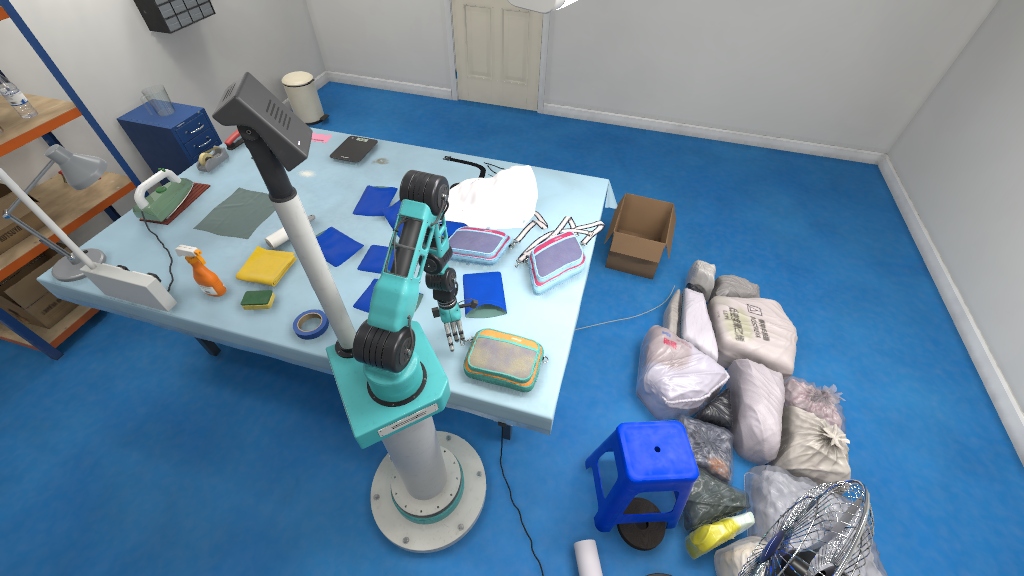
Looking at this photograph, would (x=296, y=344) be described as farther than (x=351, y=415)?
Yes

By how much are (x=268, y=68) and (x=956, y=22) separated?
5055mm

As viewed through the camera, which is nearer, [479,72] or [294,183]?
[294,183]

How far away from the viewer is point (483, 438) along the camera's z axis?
203.9 centimetres

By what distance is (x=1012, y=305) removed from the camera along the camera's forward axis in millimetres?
2231

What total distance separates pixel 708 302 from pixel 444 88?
3133 millimetres

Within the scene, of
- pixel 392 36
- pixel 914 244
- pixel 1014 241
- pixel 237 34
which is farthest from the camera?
pixel 392 36

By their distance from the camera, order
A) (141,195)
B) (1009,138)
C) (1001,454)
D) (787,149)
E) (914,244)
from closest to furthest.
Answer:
1. (141,195)
2. (1001,454)
3. (1009,138)
4. (914,244)
5. (787,149)

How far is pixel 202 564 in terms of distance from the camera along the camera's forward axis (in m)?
1.691

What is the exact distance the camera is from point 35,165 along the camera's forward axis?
7.807ft

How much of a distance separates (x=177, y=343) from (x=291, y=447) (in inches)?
38.08

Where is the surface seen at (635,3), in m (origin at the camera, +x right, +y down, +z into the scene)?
(0.926, -2.132, 3.301)

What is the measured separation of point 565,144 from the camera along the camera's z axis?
3760mm

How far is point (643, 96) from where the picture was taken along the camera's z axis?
3.767m

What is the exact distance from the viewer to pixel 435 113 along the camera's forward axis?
13.391 feet

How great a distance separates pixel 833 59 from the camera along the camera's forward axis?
3.214 metres

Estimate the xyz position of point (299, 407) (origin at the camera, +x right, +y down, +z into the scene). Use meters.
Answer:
(-1.025, 0.577, 2.125)

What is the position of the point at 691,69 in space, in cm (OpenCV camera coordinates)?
(143.3, -174.4, 351.7)

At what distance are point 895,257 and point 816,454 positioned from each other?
1.923 m

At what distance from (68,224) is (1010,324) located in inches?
186.86

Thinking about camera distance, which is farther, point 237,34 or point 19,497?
point 237,34

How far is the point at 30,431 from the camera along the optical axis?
2.024 m

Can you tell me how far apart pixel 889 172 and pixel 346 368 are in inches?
166.53
